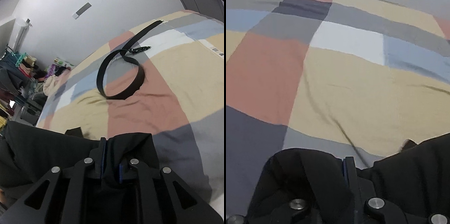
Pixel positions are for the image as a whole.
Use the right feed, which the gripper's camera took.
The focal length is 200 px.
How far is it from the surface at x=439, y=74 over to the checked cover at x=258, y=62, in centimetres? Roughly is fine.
about 44cm
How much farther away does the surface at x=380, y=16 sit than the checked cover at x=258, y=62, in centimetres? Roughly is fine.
about 26cm
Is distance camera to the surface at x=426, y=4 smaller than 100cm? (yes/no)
no
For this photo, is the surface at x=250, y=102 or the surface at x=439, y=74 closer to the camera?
the surface at x=250, y=102
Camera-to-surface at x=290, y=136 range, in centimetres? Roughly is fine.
about 30cm
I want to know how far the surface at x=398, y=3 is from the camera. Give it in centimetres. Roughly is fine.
about 158cm
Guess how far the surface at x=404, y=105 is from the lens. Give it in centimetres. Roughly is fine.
about 38cm
